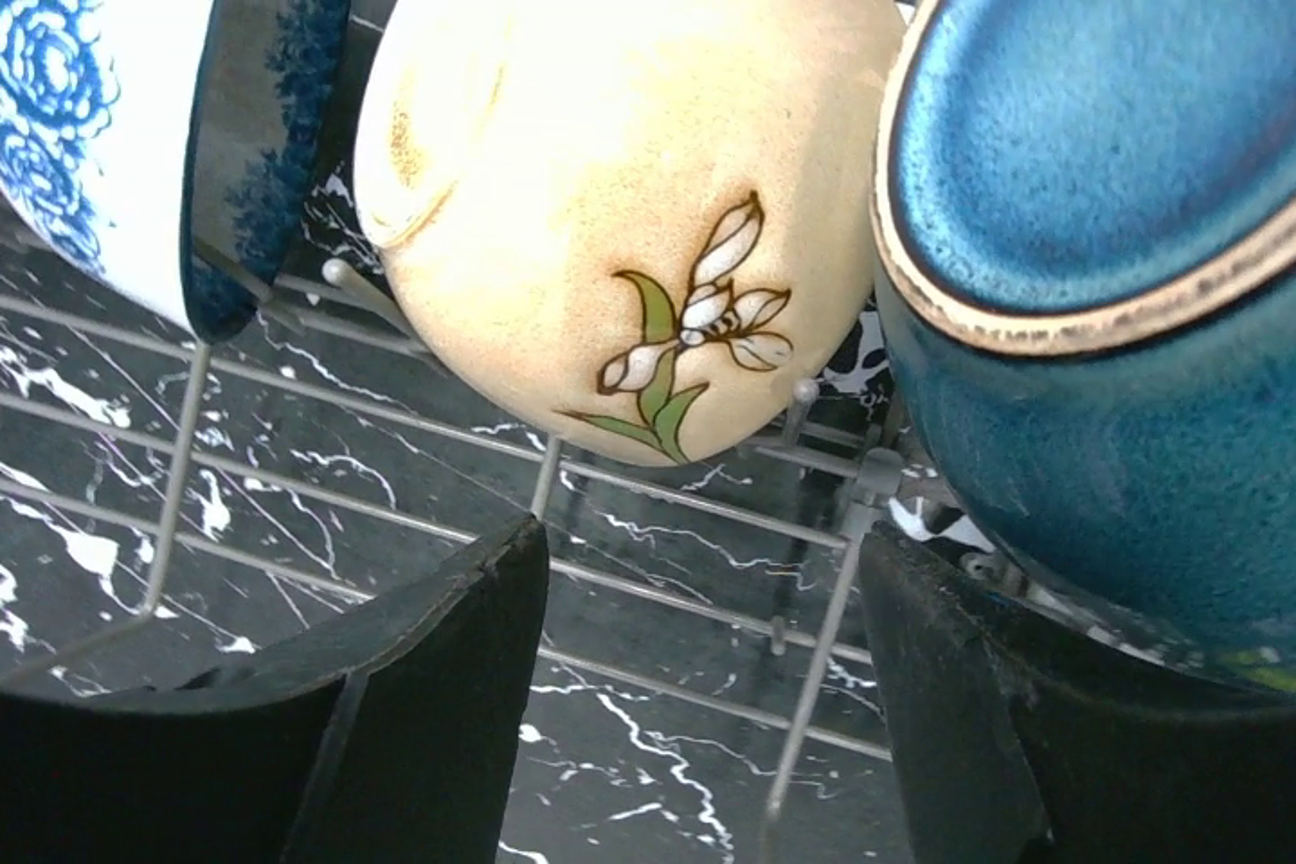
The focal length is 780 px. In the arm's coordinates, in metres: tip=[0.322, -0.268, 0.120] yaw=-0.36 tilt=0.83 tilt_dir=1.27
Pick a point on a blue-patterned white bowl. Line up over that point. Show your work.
Blue-patterned white bowl: pixel (90, 144)
Where the gripper would land: (724, 478)
Offset right in the picture: about -0.100 m
Offset up in the picture: about 0.067 m
Picture right, in the arm's axes = (cos(yaw), sin(yaw)) = (cos(-0.36), sin(-0.36)) = (0.936, -0.352)
Picture up, in the arm's axes = (-sin(yaw), cos(yaw)) = (0.352, 0.936)
Move = offset right * picture right + offset up * picture up = -0.100 * (0.936, -0.352) + 0.067 * (0.352, 0.936) = (-0.070, 0.098) m
New position = tip + move = (0.322, -0.268) + (-0.070, 0.098) = (0.252, -0.170) m
Length of the move = sqrt((-0.070)^2 + 0.098^2) = 0.120 m
Lined up already (within 0.02 m)? 0.120 >= 0.02, so no
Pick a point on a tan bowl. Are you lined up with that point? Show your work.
Tan bowl: pixel (630, 216)
Where the gripper would land: (724, 478)
Offset right in the picture: about -0.008 m
Offset up in the picture: about 0.053 m
Picture right, in the arm's axes = (cos(yaw), sin(yaw)) = (cos(-0.36), sin(-0.36)) = (0.936, -0.352)
Picture up, in the arm's axes = (-sin(yaw), cos(yaw)) = (0.352, 0.936)
Move = offset right * picture right + offset up * picture up = -0.008 * (0.936, -0.352) + 0.053 * (0.352, 0.936) = (0.011, 0.052) m
New position = tip + move = (0.322, -0.268) + (0.011, 0.052) = (0.333, -0.216) m
Length of the move = sqrt(0.011^2 + 0.052^2) = 0.053 m
Lined up (within 0.02 m)? 0.053 >= 0.02, so no
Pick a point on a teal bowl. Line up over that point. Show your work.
Teal bowl: pixel (1205, 306)
Where the gripper would land: (724, 478)
Offset right in the picture: about 0.047 m
Offset up in the picture: about 0.034 m
Picture right, in the arm's axes = (cos(yaw), sin(yaw)) = (cos(-0.36), sin(-0.36)) = (0.936, -0.352)
Picture up, in the arm's axes = (-sin(yaw), cos(yaw)) = (0.352, 0.936)
Move = offset right * picture right + offset up * picture up = 0.047 * (0.936, -0.352) + 0.034 * (0.352, 0.936) = (0.056, 0.015) m
New position = tip + move = (0.322, -0.268) + (0.056, 0.015) = (0.378, -0.253) m
Length of the move = sqrt(0.056^2 + 0.015^2) = 0.058 m
Lined up already (within 0.02 m)? 0.058 >= 0.02, so no
